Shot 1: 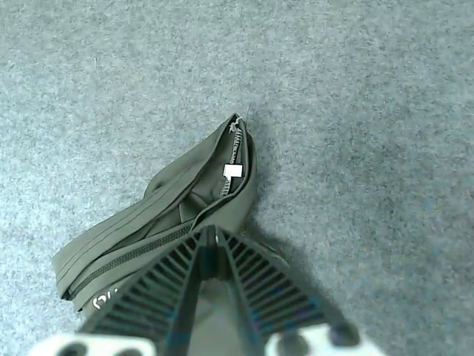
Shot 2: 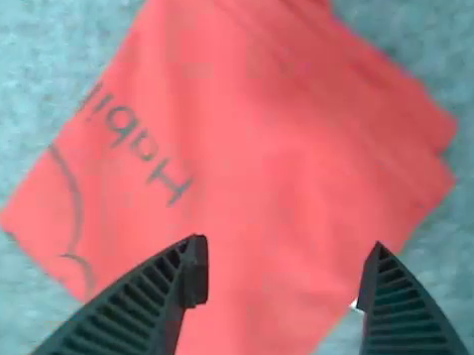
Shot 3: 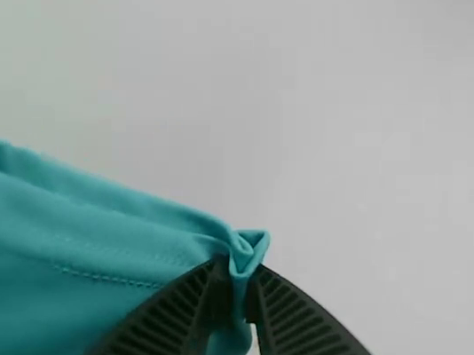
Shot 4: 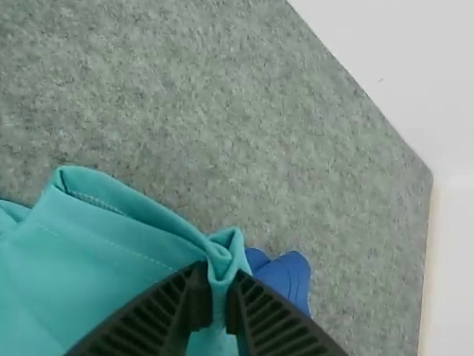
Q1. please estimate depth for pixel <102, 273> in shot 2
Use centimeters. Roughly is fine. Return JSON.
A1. {"estimate_cm": 22}

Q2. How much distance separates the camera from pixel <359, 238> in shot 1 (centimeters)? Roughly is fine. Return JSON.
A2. {"estimate_cm": 30}

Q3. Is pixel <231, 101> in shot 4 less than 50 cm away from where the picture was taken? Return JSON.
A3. {"estimate": true}

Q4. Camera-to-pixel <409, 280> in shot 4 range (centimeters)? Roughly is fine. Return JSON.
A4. {"estimate_cm": 48}

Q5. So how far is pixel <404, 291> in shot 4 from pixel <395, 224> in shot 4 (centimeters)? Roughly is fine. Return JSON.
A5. {"estimate_cm": 7}

